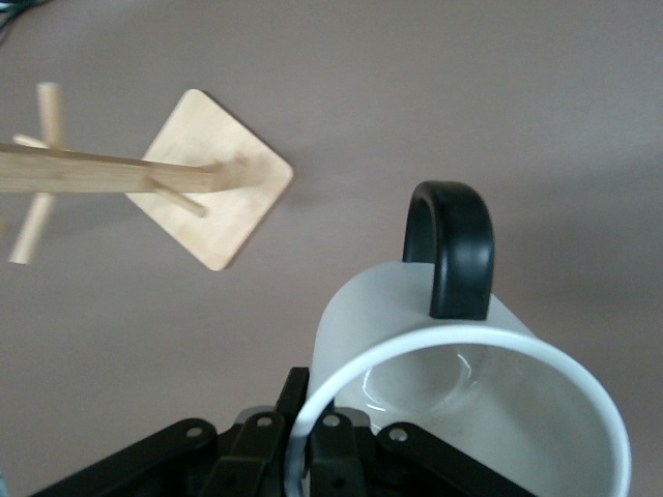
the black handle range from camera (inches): 4.3
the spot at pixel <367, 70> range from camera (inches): 17.2
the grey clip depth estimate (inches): not in frame
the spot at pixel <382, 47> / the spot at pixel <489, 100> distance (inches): 5.0
